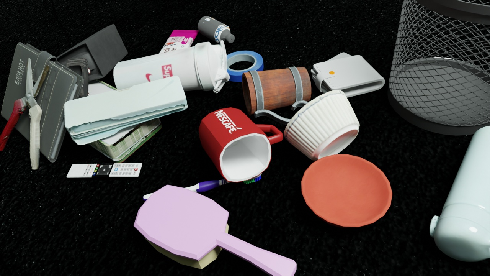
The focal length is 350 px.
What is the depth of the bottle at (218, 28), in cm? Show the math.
Edge pixels: (199, 21), (234, 40)
Real size: about 9.6 cm
Size in pixels = sqrt((234 - 199)^2 + (40 - 21)^2) = 40 px
Depth = focal length * real size / size in pixels = 350 * 9.6 / 40 = 84.0 cm
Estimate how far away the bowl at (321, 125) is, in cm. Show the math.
Edge pixels: (290, 143), (346, 96)
Real size: about 11.4 cm
Size in pixels = sqrt((346 - 290)^2 + (143 - 96)^2) = 73 px
Depth = focal length * real size / size in pixels = 350 * 11.4 / 73 = 54.7 cm
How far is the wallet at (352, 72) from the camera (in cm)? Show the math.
Edge pixels: (316, 86), (377, 71)
Real size: about 12.3 cm
Size in pixels = sqrt((377 - 316)^2 + (86 - 71)^2) = 63 px
Depth = focal length * real size / size in pixels = 350 * 12.3 / 63 = 68.3 cm
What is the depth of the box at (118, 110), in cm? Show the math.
Edge pixels: (64, 125), (185, 94)
Real size: about 21.1 cm
Size in pixels = sqrt((185 - 64)^2 + (125 - 94)^2) = 125 px
Depth = focal length * real size / size in pixels = 350 * 21.1 / 125 = 59.1 cm
